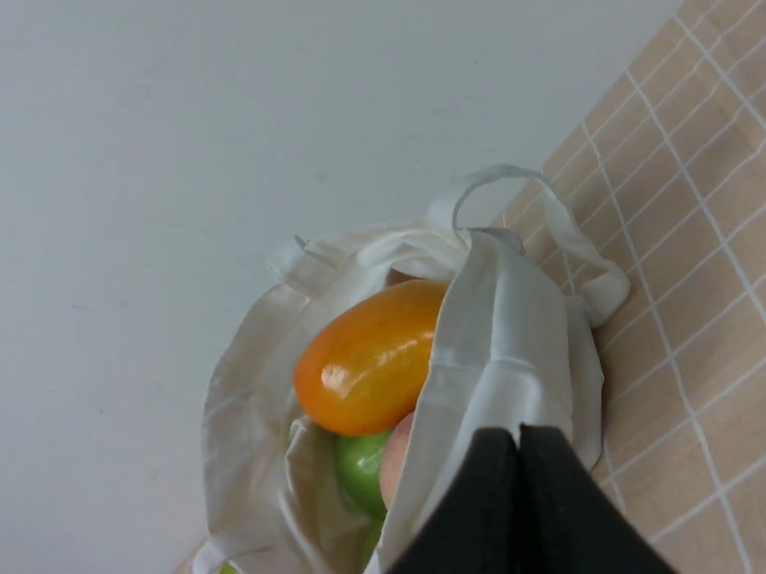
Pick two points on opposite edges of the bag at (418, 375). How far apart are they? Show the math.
Physical size ≈ 24.1 cm
Edges: (203, 453), (621, 302)
Apparent size = √((621 - 203)² + (453 - 302)²) = 444 px
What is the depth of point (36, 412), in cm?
68.0
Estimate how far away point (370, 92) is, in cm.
55.7
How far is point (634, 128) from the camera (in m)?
0.519
